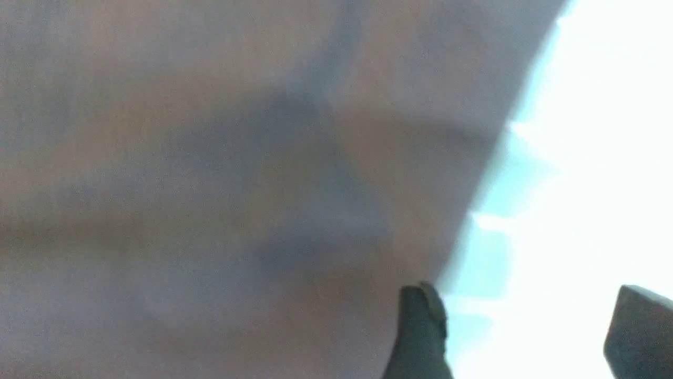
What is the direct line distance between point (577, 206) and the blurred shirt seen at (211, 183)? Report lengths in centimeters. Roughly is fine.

About 14 cm, straight-line.

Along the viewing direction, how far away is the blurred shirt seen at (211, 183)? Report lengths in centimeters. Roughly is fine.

Roughly 18 cm from the viewpoint.

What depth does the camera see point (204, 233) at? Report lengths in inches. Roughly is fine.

It's 7 in away.

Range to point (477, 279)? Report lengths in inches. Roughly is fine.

8 in, roughly.

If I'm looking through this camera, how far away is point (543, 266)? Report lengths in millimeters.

I'd estimate 196 mm.

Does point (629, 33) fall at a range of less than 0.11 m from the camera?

No.

